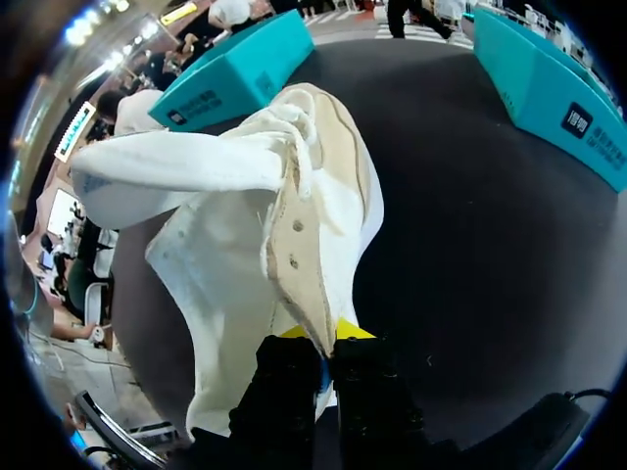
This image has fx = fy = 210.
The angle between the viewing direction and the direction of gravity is 28 deg.
